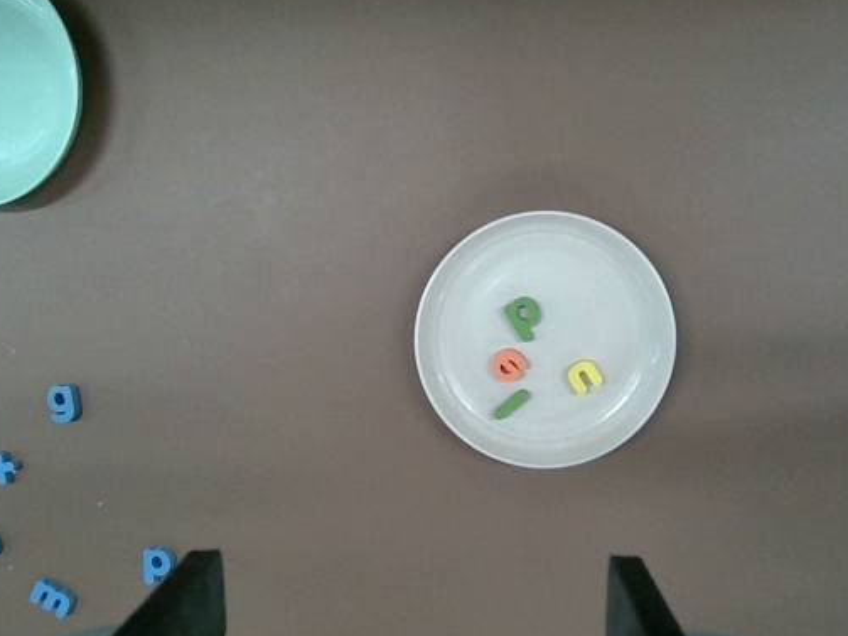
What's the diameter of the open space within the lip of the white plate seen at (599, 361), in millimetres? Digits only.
188
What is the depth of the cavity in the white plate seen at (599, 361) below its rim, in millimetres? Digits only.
19
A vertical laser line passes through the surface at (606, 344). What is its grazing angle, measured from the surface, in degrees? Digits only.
88
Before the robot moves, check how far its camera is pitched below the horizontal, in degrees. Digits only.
78
